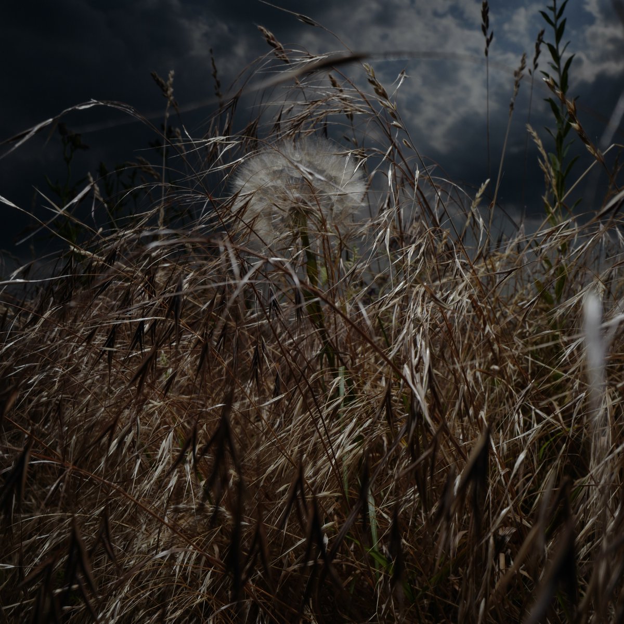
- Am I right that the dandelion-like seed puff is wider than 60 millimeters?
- yes
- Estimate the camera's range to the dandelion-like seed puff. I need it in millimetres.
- 468 millimeters
